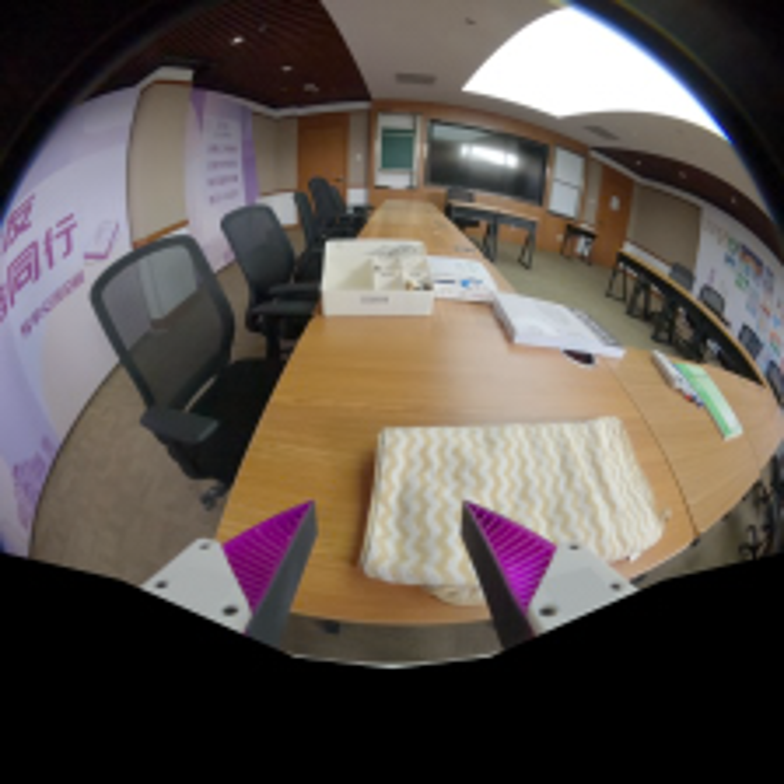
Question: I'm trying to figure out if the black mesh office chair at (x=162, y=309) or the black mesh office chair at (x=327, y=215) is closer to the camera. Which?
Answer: black mesh office chair at (x=162, y=309)

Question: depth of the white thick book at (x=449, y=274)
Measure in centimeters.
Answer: 74.4

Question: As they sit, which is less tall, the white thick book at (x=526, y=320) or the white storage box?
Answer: white thick book

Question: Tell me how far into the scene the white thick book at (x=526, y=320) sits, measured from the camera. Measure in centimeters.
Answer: 56.1

